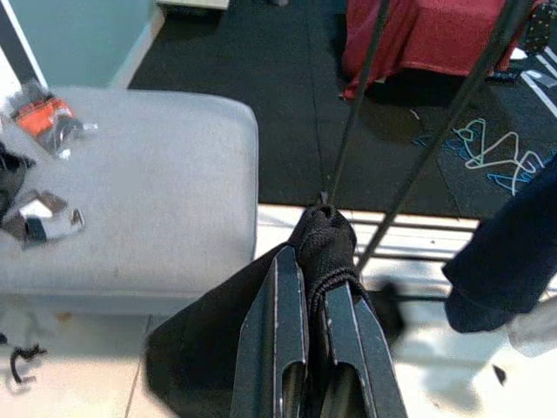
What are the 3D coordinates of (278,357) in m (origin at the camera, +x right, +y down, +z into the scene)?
(-0.001, 0.027, 0.062)

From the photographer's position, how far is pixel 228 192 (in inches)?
25.58

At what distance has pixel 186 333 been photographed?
4.57 inches

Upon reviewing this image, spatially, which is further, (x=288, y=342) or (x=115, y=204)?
(x=115, y=204)

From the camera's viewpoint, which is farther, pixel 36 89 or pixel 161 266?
pixel 36 89

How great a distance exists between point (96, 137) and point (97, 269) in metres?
0.303

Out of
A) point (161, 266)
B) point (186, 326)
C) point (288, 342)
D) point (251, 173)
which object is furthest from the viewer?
point (251, 173)

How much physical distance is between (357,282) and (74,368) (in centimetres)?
87.6

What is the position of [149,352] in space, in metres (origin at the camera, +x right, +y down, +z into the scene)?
(-0.051, 0.056, 0.134)

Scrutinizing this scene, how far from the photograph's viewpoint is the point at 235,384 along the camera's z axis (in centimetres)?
6.4

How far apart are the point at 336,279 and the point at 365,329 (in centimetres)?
1.4

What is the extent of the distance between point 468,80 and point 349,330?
453 millimetres

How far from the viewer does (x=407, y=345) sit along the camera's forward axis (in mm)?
871

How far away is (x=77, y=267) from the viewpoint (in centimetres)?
52.2

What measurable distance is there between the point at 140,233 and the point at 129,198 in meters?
0.079

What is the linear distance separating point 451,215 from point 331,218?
4.113ft

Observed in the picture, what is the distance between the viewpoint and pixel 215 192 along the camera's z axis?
645mm

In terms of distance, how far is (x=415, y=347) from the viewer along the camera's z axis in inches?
34.18

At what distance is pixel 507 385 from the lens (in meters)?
0.844

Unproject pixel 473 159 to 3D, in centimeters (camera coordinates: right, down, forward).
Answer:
(76.2, -18.6, 141.1)

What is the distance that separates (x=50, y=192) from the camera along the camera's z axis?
0.594 m

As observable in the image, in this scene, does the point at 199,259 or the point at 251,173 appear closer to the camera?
the point at 199,259

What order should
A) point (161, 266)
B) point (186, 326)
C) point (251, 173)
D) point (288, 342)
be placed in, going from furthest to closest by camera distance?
1. point (251, 173)
2. point (161, 266)
3. point (186, 326)
4. point (288, 342)
